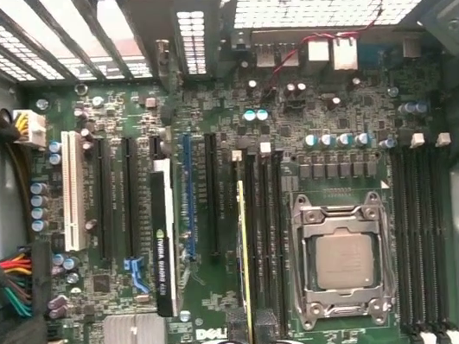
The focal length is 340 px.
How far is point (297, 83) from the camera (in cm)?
26.3
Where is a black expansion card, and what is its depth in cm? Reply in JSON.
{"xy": [162, 240], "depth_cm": 19.0}
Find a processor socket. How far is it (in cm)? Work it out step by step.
Pixel: (343, 262)
Edge pixels: (338, 206), (346, 315)
Size in pixels = √((346 − 338)² + (315 − 206)²) = 109 px
Physical size ≈ 8.2 cm
Depth = focal length × physical size / size in pixels = 340 × 8.2 / 109 = 25.6 cm
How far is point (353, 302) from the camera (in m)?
0.256
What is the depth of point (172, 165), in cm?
19.2
